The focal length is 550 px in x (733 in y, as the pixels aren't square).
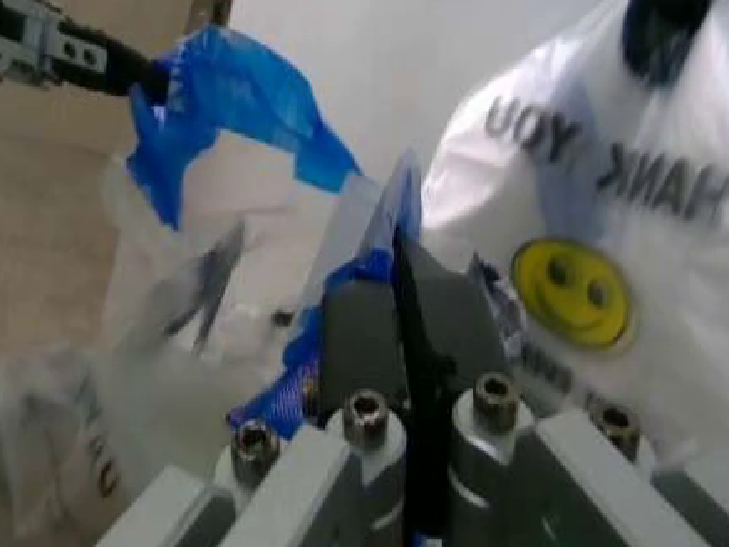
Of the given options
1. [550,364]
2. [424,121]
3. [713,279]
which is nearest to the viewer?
[713,279]

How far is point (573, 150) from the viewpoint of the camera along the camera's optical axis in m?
0.470

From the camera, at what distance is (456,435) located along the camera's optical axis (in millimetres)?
91

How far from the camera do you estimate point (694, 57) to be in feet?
1.383

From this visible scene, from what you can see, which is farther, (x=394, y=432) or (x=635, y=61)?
(x=635, y=61)

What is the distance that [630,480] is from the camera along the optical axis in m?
0.072

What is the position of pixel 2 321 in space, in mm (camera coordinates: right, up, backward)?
(-607, -60, -876)

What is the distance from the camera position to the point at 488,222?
493 mm

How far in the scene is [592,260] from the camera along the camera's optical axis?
46.6cm

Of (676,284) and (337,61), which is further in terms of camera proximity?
(337,61)

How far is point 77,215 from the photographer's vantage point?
1423 millimetres

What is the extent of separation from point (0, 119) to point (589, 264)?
6.831 feet

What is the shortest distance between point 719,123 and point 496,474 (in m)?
0.400

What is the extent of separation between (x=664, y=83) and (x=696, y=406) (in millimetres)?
191

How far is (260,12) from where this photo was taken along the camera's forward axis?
92.3 cm

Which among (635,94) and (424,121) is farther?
(424,121)

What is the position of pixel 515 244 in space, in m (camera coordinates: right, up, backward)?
(0.131, 0.019, -0.486)

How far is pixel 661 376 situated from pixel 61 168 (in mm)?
1814

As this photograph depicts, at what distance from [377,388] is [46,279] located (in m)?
1.154

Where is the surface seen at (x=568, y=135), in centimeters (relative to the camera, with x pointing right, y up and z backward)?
(17.3, 8.8, -47.0)

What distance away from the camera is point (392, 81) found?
685 millimetres

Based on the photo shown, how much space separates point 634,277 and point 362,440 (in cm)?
40.3

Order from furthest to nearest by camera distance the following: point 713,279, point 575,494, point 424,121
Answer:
point 424,121 > point 713,279 > point 575,494
